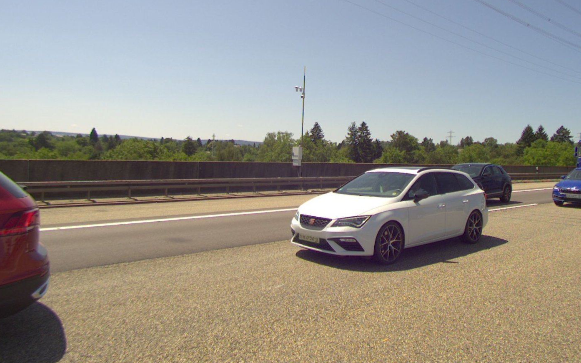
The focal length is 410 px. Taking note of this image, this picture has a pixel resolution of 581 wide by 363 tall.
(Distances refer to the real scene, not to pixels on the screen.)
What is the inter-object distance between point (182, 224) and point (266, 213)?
273cm

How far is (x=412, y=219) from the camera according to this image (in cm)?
647

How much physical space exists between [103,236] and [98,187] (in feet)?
22.0

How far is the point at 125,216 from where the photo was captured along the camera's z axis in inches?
442

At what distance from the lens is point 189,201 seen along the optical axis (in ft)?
50.3

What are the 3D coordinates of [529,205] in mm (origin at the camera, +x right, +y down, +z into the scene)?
(8646, 840, 14739)

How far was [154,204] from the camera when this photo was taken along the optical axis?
14.2m

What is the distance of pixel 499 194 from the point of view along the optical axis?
15.8 metres

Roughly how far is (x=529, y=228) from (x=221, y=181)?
37.0 ft

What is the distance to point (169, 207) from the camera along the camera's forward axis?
1339cm

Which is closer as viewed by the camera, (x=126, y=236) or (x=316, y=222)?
(x=316, y=222)

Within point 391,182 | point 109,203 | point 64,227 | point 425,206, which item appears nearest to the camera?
point 425,206

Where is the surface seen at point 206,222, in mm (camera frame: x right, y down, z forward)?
(-2035, 942, 10175)

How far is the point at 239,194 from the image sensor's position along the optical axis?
17135 mm

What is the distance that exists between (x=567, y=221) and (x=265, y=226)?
8.04 metres

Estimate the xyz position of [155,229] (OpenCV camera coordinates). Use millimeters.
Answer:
(-2877, 985, 8993)

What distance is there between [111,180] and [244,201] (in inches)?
181

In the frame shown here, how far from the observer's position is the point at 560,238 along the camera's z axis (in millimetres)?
8266

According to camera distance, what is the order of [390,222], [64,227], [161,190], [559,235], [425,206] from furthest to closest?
[161,190] > [64,227] > [559,235] > [425,206] > [390,222]

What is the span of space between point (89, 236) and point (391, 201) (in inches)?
228

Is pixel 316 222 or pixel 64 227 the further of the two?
pixel 64 227

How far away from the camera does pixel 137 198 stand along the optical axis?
49.4 ft
